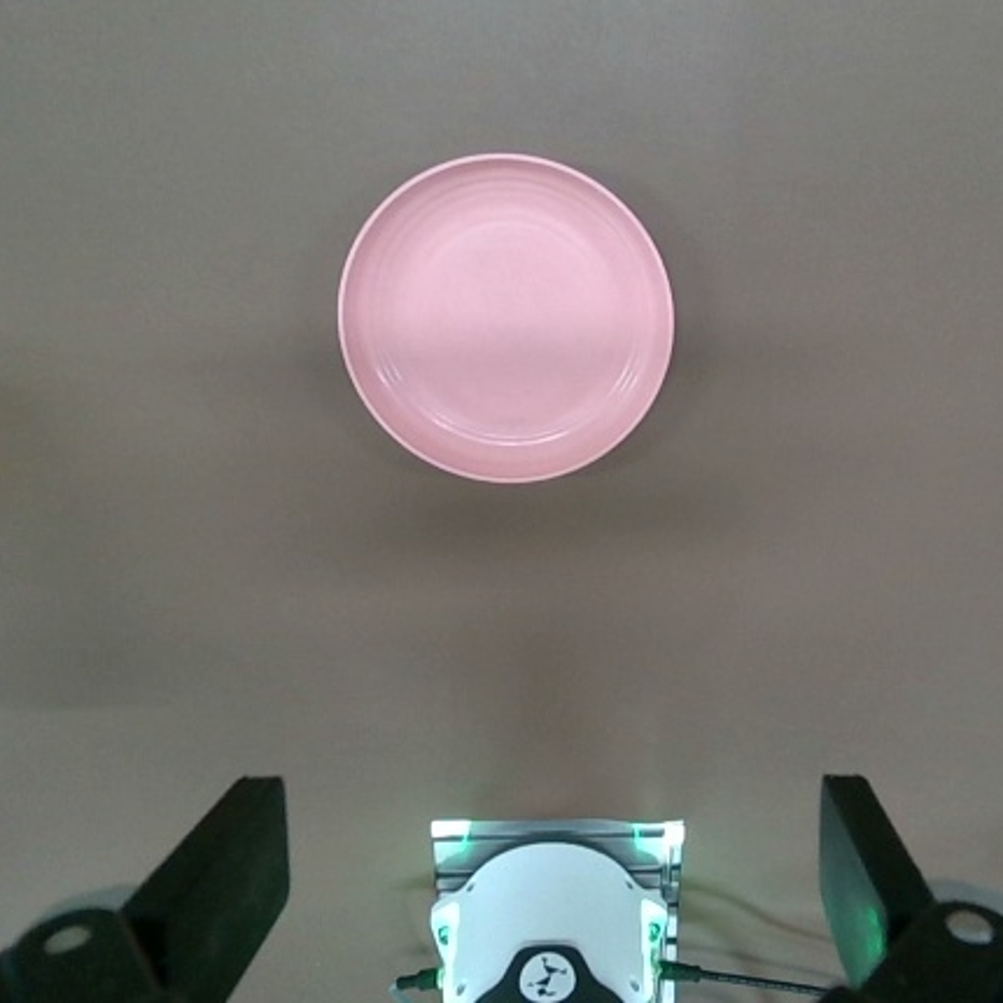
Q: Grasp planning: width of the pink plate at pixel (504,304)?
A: Just about 197 mm.
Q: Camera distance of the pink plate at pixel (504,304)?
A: That's 555 mm.
